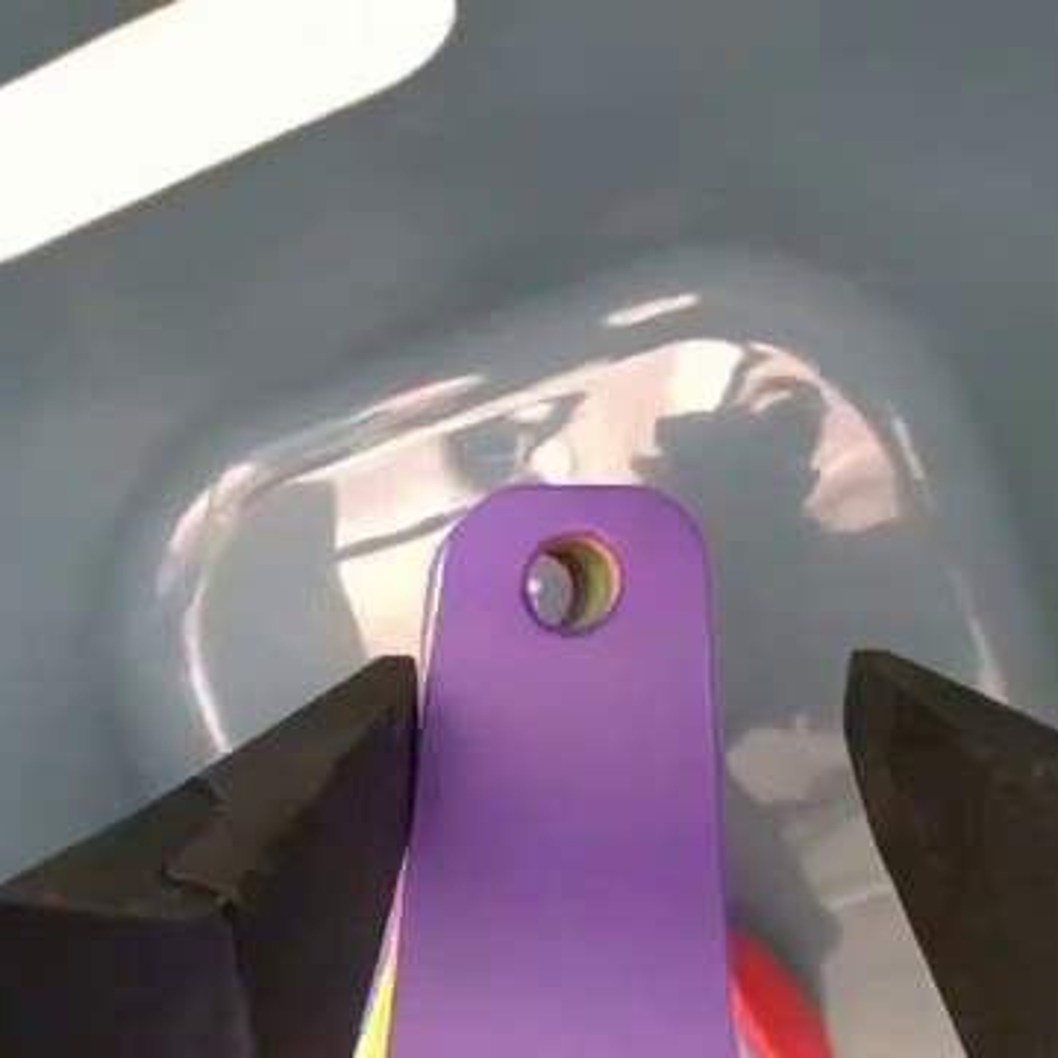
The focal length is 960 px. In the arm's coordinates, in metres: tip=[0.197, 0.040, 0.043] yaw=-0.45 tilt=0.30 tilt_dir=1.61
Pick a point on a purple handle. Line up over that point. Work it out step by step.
Purple handle: at (568, 777)
Going straight down, the gripper lands at: (633, 703)
Error right in the image ≈ -0.006 m
Error up in the image ≈ -0.006 m
Image right, in the arm's axes = (cos(yaw), sin(yaw)) = (cos(-0.45), sin(-0.45)) = (0.900, -0.435)
Image up, in the arm's axes = (-sin(yaw), cos(yaw)) = (0.435, 0.900)
Move = error right * image right + error up * image up = -0.006 * (0.900, -0.435) + (-0.006) * (0.435, 0.900) = (-0.008, -0.003) m
New position = tip + move = (0.197, 0.040) + (-0.008, -0.003) = (0.189, 0.037) m
Length of the move = sqrt((-0.008)^2 + (-0.003)^2) = 0.009 m
Lined up before moving (within 0.02 m)? 0.009 < 0.02, so yes
